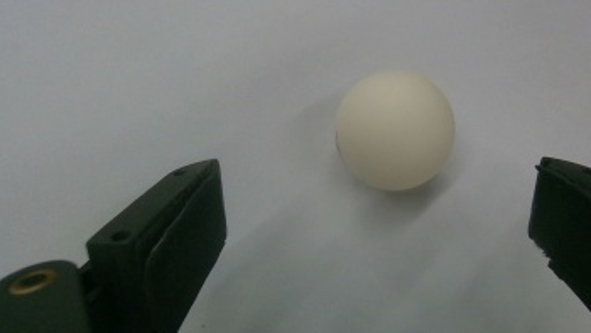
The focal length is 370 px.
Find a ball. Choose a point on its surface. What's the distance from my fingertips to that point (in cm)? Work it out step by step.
Where the fingertips would meet: pixel (372, 178), depth ≈ 11.4 cm
Ball: pixel (394, 129), depth ≈ 10.9 cm
Forward = object depth - fingertip depth = 10.9 - 11.4 = -0.5 cm
Right of the fingertips ≈ 0.6 cm
Down from the fingertips ≈ -1.5 cm
Total distance = √(forward² + right² + down²) = √((-0.5)² + 0.6² + (-1.5)²) = 1.7 cm
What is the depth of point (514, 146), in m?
0.15
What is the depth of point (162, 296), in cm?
6.6
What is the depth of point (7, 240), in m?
0.11
